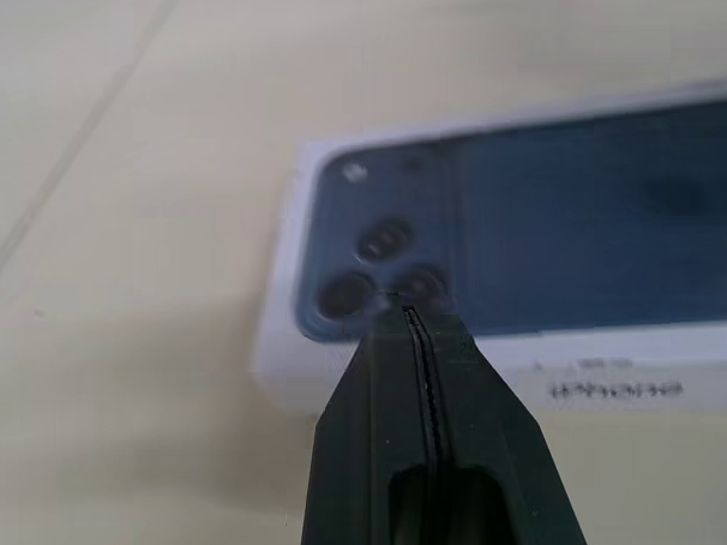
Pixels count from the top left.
Of the spot at x=337, y=222 and the spot at x=416, y=345, the one nearer the lens is the spot at x=416, y=345.
Measured point to point, the spot at x=376, y=210 and the spot at x=416, y=345 are 73 mm apart.
In the real scene, the spot at x=571, y=351 and the spot at x=523, y=435 are separated by 46 mm, point to point.
Depth comparison of the spot at x=311, y=310 and the spot at x=523, y=435: the farther is the spot at x=311, y=310.
The distance from the camera to the spot at x=547, y=361 is 101 mm.
From the viewpoint of this photo, the spot at x=376, y=210 is 141 mm away.
